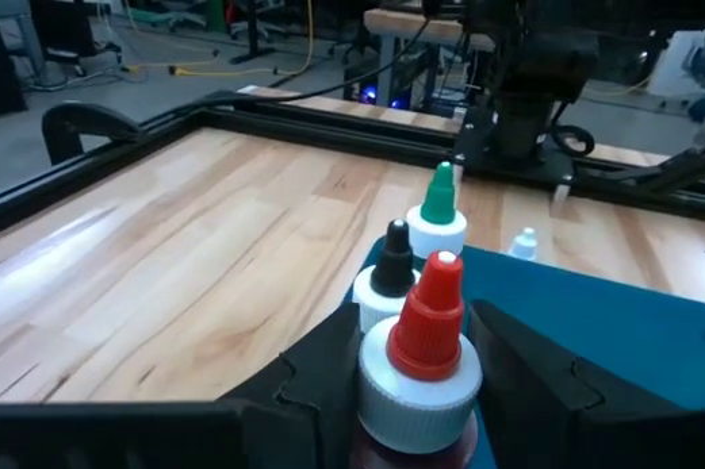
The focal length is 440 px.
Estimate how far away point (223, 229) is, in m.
0.349
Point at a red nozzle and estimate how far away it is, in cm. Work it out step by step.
Position in the image: (425, 331)
Edge pixels: (421, 378), (431, 255)
Span in pixels = √((431 - 421)² + (378 - 255)²) = 123 px
True span ≈ 2.4 cm
Depth = focal length · true span / span in pixels = 440 · 2.4 / 123 = 8.6 cm
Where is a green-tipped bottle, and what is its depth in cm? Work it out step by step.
Position in the image: (437, 208)
Edge pixels: (437, 166), (437, 223)
Span in pixels = 223 - 166 = 57 px
True span ≈ 2.4 cm
Depth = focal length · true span / span in pixels = 440 · 2.4 / 57 = 18.5 cm
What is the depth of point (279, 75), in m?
3.571
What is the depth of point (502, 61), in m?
0.409
